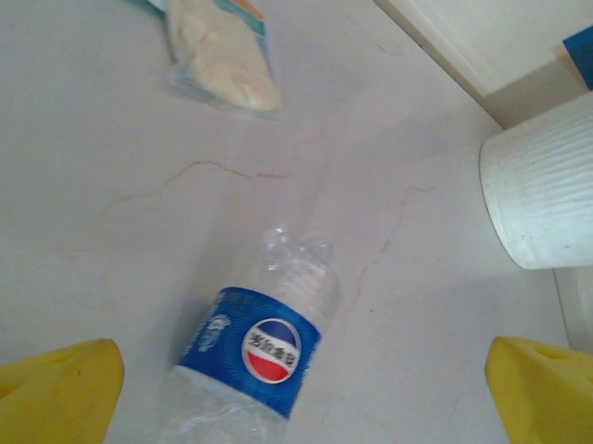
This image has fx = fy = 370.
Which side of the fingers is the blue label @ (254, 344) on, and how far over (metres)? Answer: Left: 0.020 metres.
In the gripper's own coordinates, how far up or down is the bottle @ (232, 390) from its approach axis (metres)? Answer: Down: 0.049 metres.
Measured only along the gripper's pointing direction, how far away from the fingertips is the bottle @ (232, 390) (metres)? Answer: Approx. 0.030 metres.
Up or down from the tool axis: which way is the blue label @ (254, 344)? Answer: Down.
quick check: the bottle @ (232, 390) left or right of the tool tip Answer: Left.
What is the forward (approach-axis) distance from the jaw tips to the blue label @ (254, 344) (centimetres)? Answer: Approx. 4.6 centimetres.
